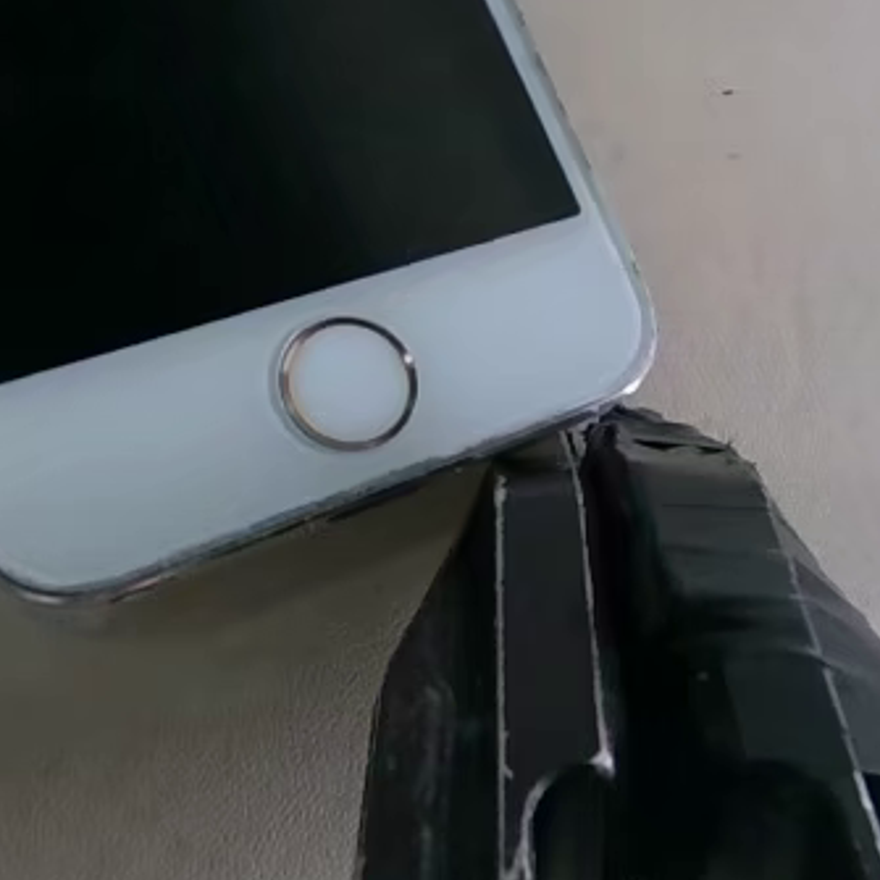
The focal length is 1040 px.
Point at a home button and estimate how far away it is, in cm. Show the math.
Position in the image: (345, 382)
Edge pixels: (277, 384), (416, 384)
Apparent size = 416 - 277 = 139 px
True size: about 1.2 cm
Depth = focal length * true size / apparent size = 1040 * 1.2 / 139 = 9.0 cm
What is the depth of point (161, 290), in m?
0.08
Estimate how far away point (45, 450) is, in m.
0.08
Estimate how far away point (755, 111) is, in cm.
12.7
